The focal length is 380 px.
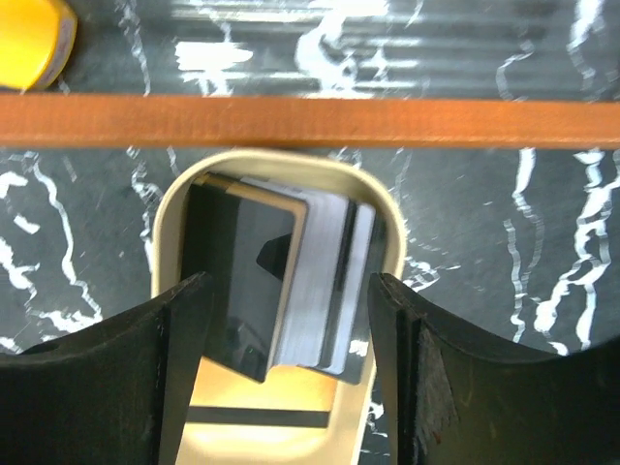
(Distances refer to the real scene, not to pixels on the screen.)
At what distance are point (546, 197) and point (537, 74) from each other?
0.064m

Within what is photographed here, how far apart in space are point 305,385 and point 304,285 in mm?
80

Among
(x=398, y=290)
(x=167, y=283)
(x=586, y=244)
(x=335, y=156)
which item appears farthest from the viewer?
(x=586, y=244)

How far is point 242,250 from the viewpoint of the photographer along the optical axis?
0.530 ft

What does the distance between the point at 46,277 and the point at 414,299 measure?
0.603 ft

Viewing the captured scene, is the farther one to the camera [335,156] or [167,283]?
[335,156]

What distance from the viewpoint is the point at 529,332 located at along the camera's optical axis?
23.1cm

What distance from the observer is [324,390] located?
219 mm

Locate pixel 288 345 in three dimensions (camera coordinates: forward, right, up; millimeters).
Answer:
(178, -10, -51)

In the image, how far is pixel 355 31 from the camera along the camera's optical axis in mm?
171

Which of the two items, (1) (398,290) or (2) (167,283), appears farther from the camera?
(2) (167,283)

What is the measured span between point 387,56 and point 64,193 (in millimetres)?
165

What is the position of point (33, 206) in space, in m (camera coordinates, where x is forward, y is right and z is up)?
(0.181, -0.133, 0.014)

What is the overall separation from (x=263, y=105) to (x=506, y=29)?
12.1 centimetres

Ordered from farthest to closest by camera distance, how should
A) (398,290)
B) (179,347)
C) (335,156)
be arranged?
(335,156)
(398,290)
(179,347)

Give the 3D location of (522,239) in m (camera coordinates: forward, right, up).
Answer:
(0.212, 0.118, -0.002)

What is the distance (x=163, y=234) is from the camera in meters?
0.149

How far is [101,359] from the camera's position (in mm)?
61

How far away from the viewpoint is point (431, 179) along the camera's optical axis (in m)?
0.196

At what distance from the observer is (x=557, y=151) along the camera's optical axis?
198mm

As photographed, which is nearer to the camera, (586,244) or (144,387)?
(144,387)

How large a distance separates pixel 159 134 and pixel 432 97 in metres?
0.126

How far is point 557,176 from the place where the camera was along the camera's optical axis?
0.664 feet
